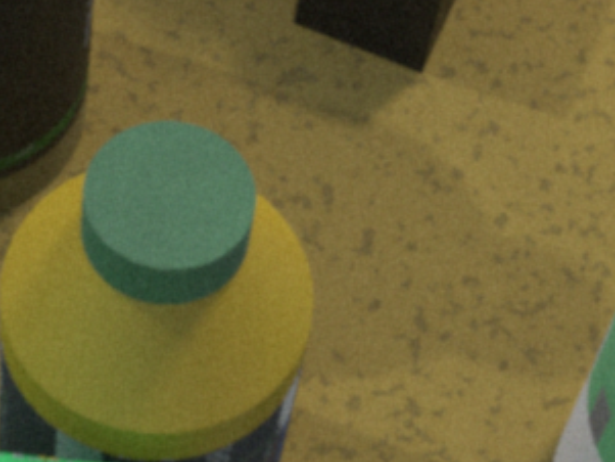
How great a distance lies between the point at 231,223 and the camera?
45.4cm

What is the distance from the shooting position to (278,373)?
480 mm

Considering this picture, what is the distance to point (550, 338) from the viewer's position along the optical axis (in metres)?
0.584

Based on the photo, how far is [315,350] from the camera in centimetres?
57.7

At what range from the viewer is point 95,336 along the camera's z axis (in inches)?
18.38

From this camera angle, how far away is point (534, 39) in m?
0.625
